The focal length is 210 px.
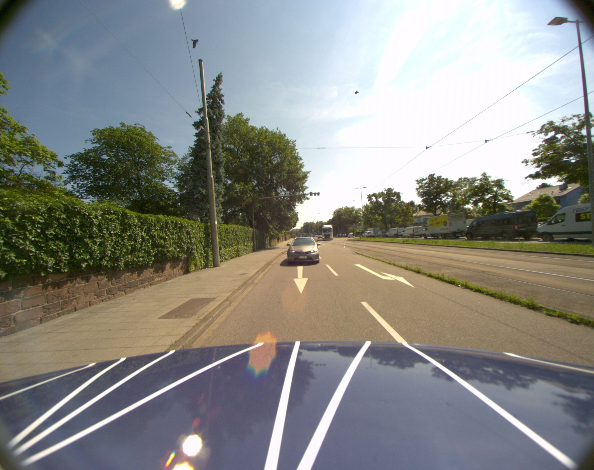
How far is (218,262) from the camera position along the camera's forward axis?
12127 millimetres

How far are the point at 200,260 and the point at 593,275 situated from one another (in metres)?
13.9

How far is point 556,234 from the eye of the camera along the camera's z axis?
603 inches

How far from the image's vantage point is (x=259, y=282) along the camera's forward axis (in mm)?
7873

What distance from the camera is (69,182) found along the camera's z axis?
1404cm

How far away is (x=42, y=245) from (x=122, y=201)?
15.8 metres

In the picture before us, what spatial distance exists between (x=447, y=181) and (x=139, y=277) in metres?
36.5

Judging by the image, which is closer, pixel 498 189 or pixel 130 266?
pixel 130 266

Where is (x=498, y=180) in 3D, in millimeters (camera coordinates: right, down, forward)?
(20801, -5866, 21634)

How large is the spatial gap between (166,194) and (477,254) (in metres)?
23.4

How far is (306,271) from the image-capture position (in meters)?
9.81

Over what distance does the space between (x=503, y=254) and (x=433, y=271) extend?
6.24 metres

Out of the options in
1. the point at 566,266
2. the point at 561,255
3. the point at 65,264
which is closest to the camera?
the point at 65,264

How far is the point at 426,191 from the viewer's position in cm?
3437

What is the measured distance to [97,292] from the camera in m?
5.01

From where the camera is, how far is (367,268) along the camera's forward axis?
9975 mm

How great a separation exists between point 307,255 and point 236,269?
387 cm

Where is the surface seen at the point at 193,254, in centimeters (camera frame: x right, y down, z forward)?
(-460, 75, 922)

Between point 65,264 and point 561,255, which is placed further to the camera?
point 561,255

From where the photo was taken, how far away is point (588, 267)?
280 inches

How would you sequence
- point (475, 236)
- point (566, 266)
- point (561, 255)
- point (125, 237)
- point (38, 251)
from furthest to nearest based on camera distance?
point (475, 236) → point (561, 255) → point (566, 266) → point (125, 237) → point (38, 251)

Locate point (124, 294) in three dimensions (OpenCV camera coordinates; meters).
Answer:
(-4.78, 1.56, 5.75)
